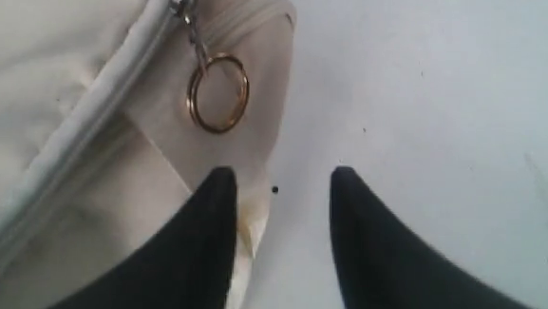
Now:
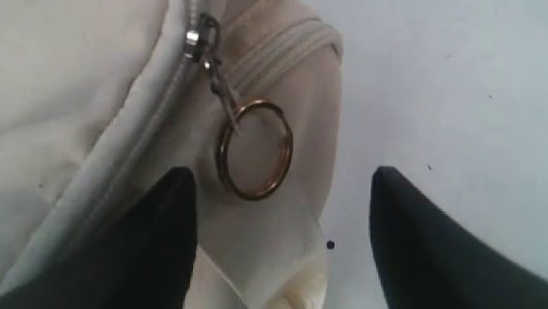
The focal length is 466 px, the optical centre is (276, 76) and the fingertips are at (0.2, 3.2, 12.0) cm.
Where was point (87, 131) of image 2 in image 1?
[94, 61]
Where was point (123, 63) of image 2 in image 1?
[122, 11]
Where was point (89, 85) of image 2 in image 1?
[92, 27]
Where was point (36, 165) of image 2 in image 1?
[52, 85]
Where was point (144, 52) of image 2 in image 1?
[139, 5]
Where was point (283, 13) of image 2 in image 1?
out of view
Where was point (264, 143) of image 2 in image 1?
[226, 88]
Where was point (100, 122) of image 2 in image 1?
[103, 55]
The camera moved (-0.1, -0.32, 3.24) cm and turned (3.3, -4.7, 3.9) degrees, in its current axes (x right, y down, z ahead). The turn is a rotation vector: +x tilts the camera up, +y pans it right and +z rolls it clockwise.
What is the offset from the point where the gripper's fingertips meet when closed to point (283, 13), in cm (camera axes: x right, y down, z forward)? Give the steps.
Same point in image 1: out of view, so can't triangulate
Depth ~ 15.4 cm
Right of the camera = (x - centre x) * depth / focal length = (283 - 276) * 15.4 / 466 = 0.2 cm
Down from the camera = (y - centre y) * depth / focal length = (13 - 76) * 15.4 / 466 = -2.1 cm
From the fingertips = (right, down, depth) - fingertips = (0.2, -2.1, 15.4) - (0.2, 3.2, 12.0) = (0.0, -5.3, 3.4) cm
Would the fingertips close on that exact spot? no
